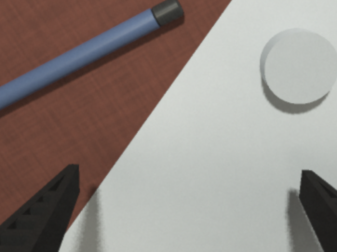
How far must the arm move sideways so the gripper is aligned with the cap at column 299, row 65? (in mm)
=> right 50
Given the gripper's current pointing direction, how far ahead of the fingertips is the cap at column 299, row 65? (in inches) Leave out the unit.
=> 0.9
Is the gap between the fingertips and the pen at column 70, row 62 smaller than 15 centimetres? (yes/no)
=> Yes.
